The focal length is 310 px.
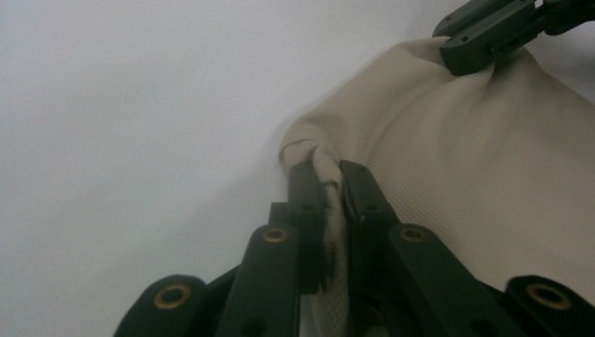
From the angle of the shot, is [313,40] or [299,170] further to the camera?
[313,40]

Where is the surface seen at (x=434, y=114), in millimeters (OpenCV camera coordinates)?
(64, -25, 142)

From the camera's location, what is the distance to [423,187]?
115 millimetres

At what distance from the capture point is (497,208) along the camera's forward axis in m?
0.13

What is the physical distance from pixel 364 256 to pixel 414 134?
77mm

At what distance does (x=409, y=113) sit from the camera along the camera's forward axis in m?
0.14

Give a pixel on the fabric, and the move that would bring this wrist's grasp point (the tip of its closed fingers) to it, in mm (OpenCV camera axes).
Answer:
(327, 174), offset (0, -6, -17)

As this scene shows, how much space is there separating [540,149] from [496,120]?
3.0 centimetres

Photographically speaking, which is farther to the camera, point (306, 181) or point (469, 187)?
point (469, 187)

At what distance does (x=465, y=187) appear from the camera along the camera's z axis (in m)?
0.13

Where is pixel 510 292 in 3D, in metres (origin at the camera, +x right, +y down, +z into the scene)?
(0.040, 0.023, 0.057)

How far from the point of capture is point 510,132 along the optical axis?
16.3 centimetres

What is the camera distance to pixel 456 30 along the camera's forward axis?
0.17 m

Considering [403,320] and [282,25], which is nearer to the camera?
[403,320]

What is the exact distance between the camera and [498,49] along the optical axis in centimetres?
15.9

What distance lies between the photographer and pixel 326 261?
0.08 m

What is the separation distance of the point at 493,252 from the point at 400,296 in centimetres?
7.2
